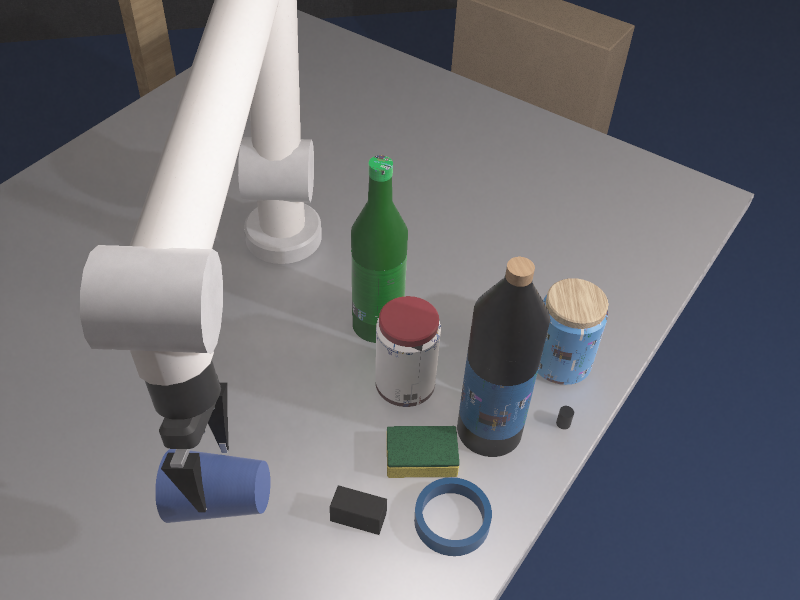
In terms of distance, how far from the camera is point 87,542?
1.020 m

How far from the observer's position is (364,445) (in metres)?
1.124

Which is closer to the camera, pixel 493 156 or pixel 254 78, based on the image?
pixel 254 78

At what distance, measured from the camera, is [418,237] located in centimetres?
139.7

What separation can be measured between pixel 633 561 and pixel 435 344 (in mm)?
1081

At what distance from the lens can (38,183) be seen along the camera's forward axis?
145.8cm

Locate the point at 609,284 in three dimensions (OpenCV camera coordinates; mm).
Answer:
(329, -24, 1338)

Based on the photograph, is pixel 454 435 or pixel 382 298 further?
pixel 382 298

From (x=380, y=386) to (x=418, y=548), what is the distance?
0.229 metres

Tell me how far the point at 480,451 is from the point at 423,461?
3.39 inches

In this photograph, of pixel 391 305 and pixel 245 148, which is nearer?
pixel 391 305

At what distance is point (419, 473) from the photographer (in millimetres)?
1084

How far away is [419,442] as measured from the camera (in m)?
1.092

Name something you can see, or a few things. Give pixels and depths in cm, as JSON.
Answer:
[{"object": "box", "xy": [358, 510], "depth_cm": 101.9}, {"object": "bottle", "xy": [502, 362], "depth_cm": 97.3}]

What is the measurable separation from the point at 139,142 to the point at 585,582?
1303mm

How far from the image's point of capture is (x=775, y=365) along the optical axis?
2.300 m

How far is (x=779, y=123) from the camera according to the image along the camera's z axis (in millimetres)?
3057

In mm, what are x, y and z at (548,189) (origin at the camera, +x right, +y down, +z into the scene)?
(260, -193, 1490)
